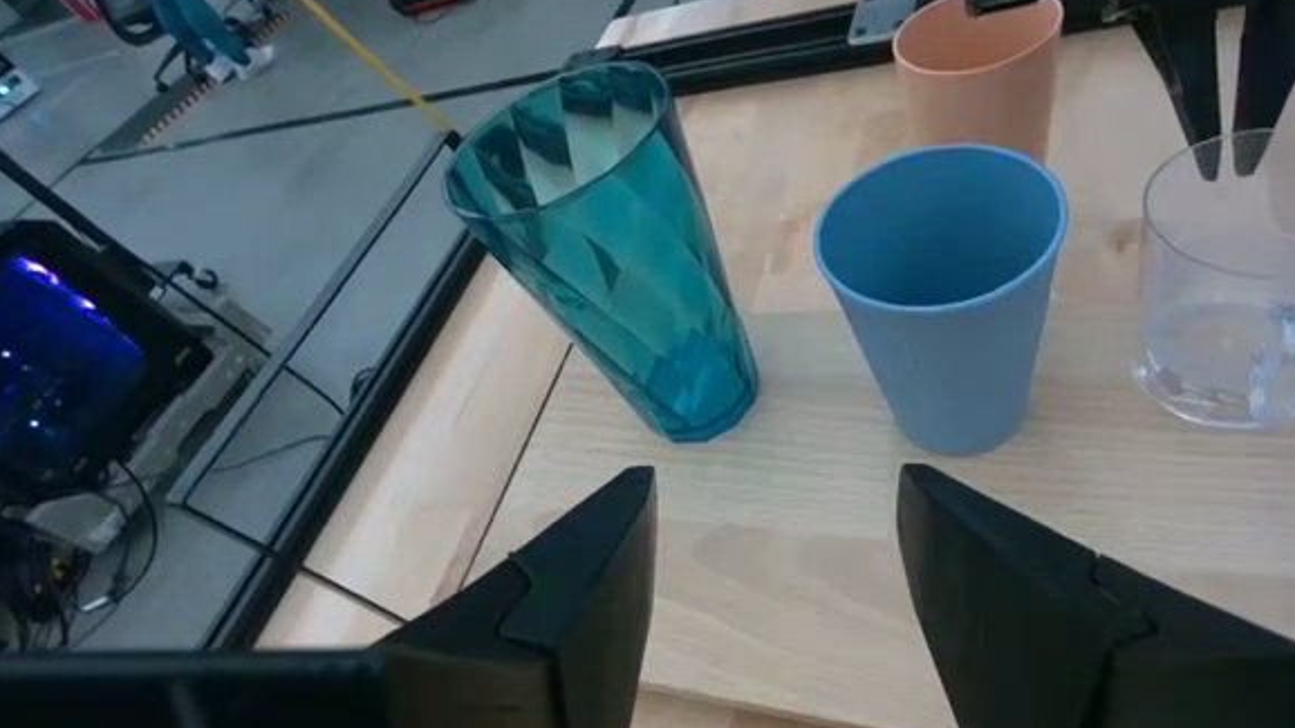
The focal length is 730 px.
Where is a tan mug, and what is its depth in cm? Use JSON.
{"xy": [980, 75], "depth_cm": 32.9}
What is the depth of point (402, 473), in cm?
47.1
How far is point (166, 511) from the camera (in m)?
1.851
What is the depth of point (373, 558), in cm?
43.2
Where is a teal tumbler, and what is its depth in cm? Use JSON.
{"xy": [590, 155], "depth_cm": 31.0}
